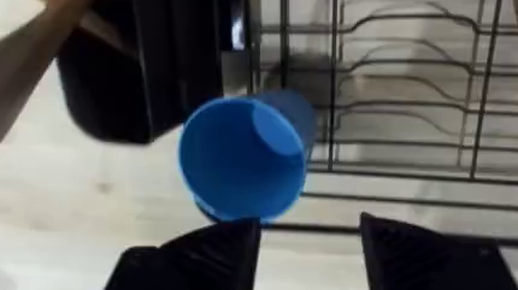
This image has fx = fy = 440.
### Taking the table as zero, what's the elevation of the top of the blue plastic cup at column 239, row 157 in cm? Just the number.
12.0

